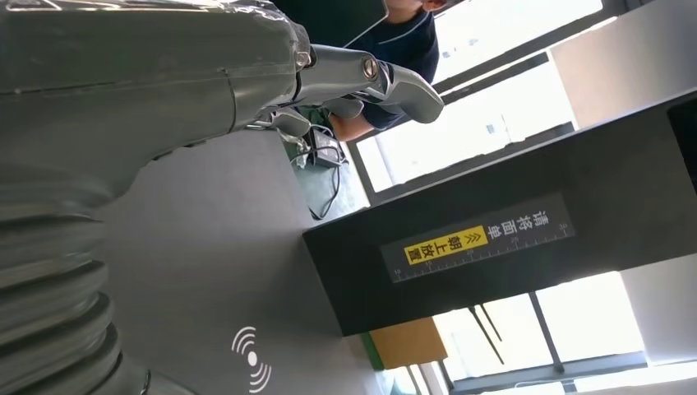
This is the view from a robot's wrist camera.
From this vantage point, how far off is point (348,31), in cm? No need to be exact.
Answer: 45 centimeters
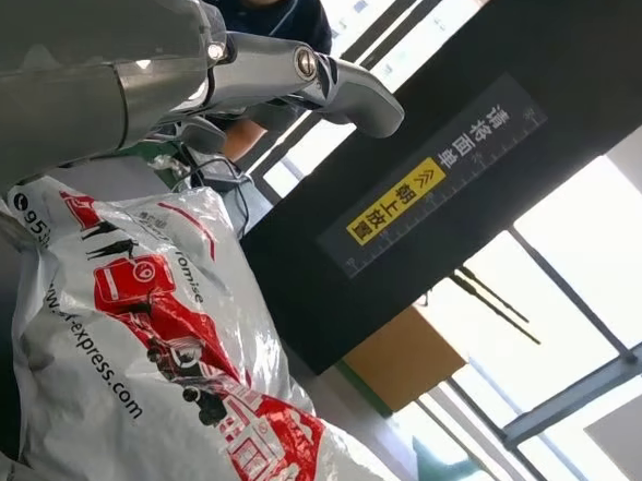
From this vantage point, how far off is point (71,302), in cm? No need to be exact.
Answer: 16 centimeters
